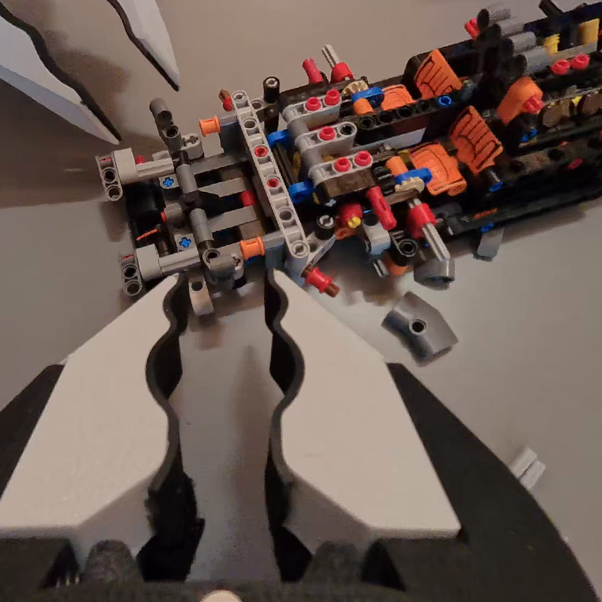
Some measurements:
**Compute the depth of the surface at (32, 344) in camera coordinates. No need to be exact.**
7 in.

**What's farther from the viewpoint: the surface at (289, 579) or the surface at (15, 253)?**
The surface at (15, 253).

**What's the z-distance of the surface at (424, 325) from the camera? No need to be exact.**
7 in.

**Find the distance between the surface at (406, 238) and the camera. No need to be exact.**
7 in.

**If you measured straight from the surface at (406, 238) to the surface at (86, 170) with a ruler, what would you get? No need to be exact.**
6 in.

**What's the length of the vector from the surface at (424, 325) to the surface at (526, 311)? No need to be exact.**
2 in.

